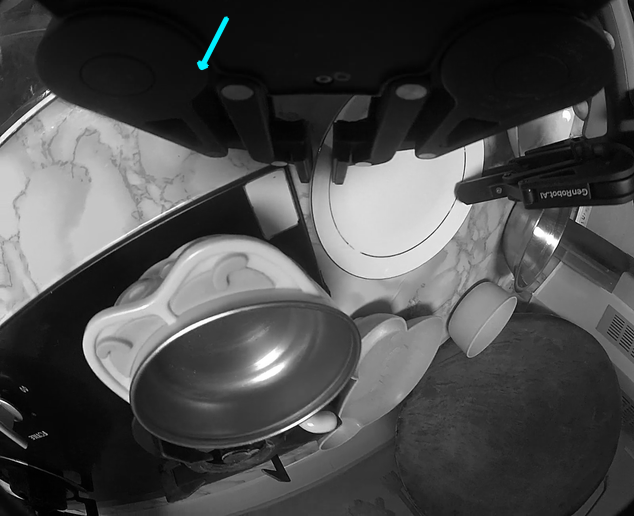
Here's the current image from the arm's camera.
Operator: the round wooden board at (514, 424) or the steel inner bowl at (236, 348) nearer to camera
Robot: The steel inner bowl.
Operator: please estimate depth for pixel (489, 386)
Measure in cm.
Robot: 35.7 cm.
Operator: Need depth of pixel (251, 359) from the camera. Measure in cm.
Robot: 18.1 cm.
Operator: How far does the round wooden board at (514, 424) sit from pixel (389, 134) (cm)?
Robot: 44.2 cm.
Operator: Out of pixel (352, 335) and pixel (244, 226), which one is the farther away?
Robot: Pixel (244, 226).
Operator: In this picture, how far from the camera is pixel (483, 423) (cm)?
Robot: 31.9 cm.
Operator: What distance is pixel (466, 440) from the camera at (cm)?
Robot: 31.1 cm.
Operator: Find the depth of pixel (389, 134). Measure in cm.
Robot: 7.6 cm.
